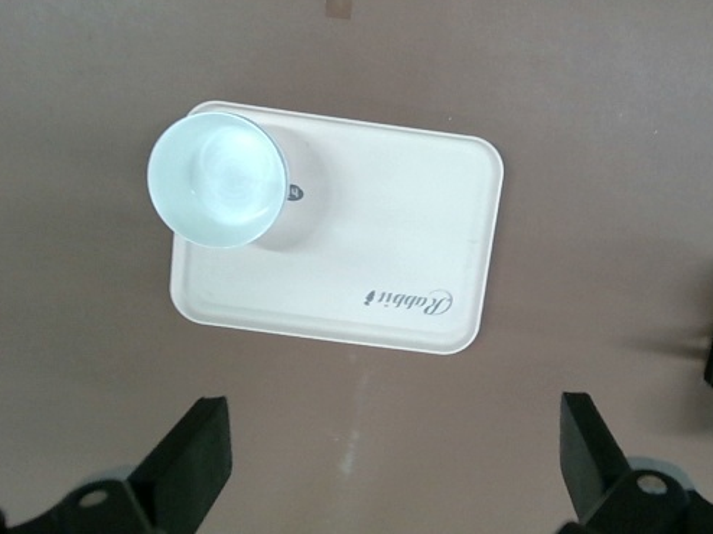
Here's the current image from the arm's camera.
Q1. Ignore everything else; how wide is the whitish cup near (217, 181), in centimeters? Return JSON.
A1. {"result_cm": 11.7}

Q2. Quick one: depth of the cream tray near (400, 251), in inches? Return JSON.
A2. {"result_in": 21.7}

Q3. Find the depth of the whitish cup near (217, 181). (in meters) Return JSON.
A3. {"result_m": 0.521}

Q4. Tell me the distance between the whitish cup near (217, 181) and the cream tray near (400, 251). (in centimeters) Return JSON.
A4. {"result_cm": 18.5}

